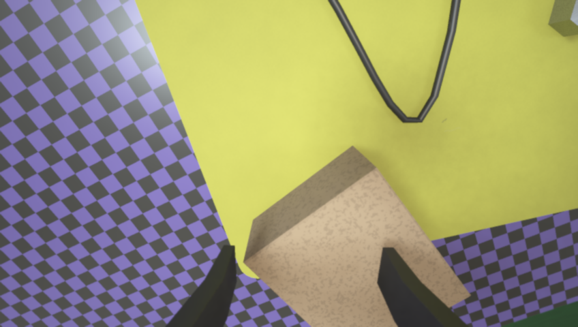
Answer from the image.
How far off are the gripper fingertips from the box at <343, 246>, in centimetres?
Around 1.8 cm to the box at <343, 246>.
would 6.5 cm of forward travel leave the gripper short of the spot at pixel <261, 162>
No.
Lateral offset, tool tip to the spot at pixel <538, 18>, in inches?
Estimate: 4.4 in right.
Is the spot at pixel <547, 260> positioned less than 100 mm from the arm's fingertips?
No.
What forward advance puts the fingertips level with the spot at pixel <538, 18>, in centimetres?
About 4.8 cm, forward only.
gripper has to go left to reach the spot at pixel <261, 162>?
Yes.
